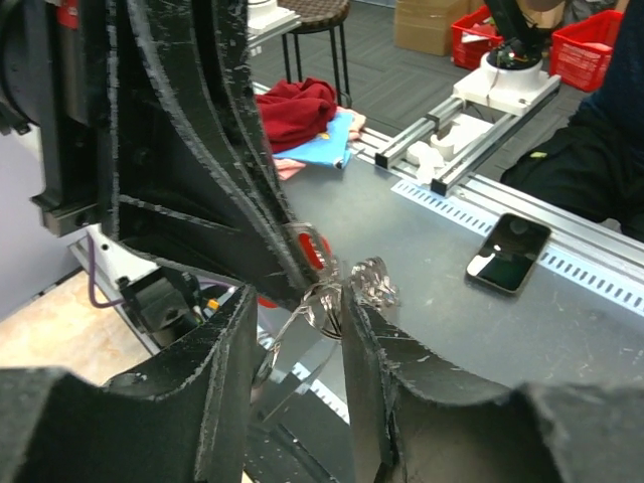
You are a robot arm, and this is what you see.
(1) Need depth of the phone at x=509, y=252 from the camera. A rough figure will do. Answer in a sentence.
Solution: Its depth is about 638 mm.
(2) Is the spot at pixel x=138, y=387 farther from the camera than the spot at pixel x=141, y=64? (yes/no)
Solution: No.
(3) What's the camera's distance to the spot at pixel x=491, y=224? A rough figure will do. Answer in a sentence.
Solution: It's 690 mm away.
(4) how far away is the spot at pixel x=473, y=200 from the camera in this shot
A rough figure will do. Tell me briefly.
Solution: 732 mm or so.
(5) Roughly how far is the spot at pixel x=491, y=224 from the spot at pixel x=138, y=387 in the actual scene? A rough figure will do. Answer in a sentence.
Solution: They're about 691 mm apart.
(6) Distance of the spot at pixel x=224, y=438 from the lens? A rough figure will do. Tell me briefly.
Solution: Around 83 mm.
